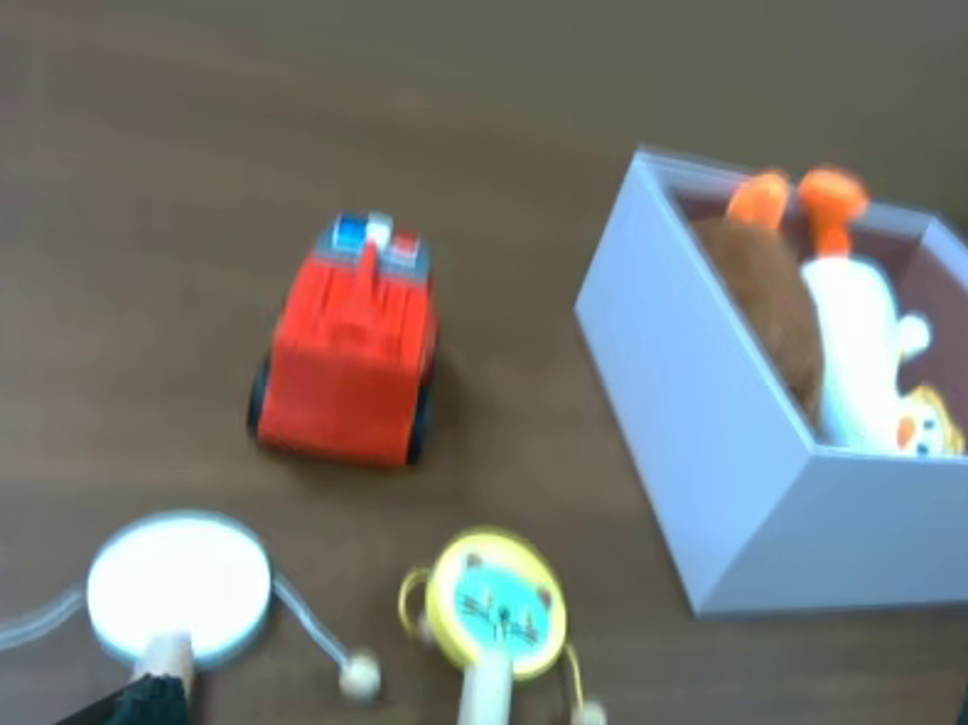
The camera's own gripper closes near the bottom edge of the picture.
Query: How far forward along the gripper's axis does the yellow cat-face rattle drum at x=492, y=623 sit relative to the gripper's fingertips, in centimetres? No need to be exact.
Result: 13 centimetres
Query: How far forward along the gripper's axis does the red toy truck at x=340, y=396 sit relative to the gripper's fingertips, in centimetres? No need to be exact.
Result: 17 centimetres
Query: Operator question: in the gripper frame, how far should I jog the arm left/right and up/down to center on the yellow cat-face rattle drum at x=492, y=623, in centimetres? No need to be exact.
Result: left: 3 centimetres, down: 9 centimetres
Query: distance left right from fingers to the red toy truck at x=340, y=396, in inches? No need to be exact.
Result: left: 3 inches
